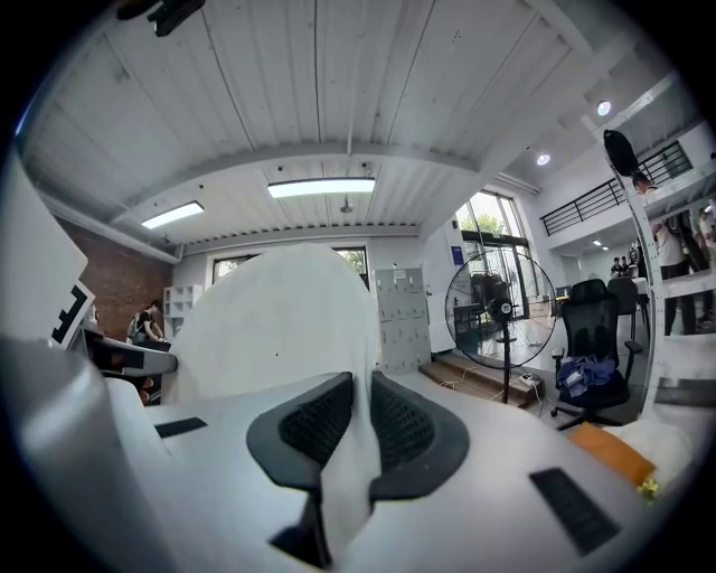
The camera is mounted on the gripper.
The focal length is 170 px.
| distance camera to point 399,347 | 306.6 cm |
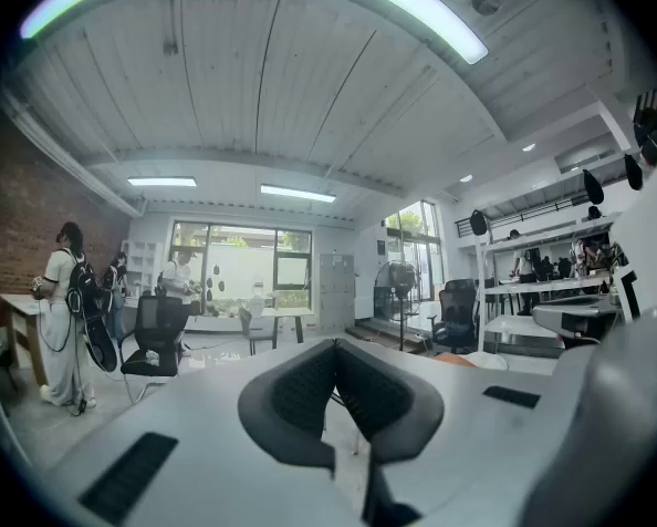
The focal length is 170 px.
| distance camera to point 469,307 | 196.2 cm |
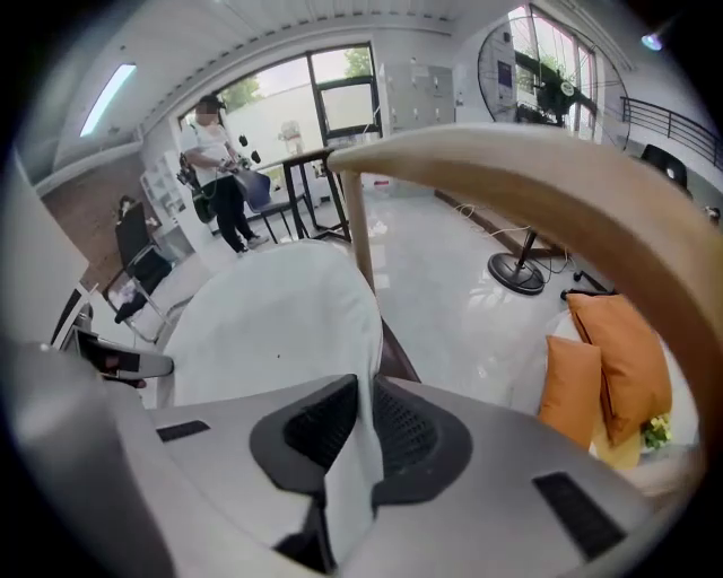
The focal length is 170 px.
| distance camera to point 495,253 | 122.2 cm |
